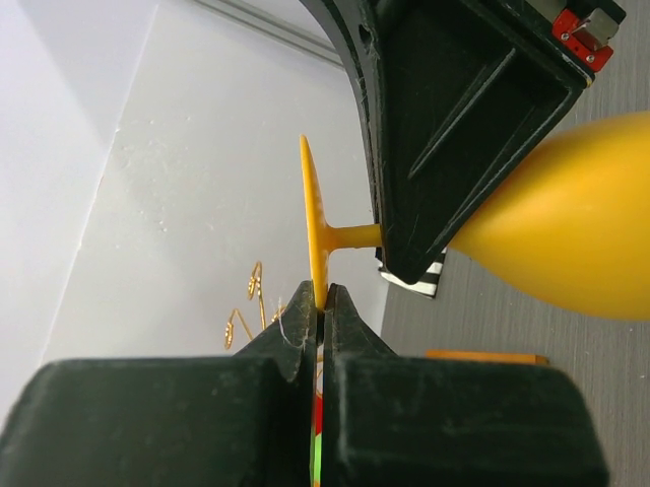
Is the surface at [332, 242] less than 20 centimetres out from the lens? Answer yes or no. Yes.
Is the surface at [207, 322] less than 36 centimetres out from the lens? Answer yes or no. No.
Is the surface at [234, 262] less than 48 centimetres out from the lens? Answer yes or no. No.
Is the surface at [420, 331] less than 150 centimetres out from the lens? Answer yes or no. Yes.
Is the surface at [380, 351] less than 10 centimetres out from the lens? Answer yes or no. Yes.
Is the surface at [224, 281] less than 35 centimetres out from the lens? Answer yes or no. No.
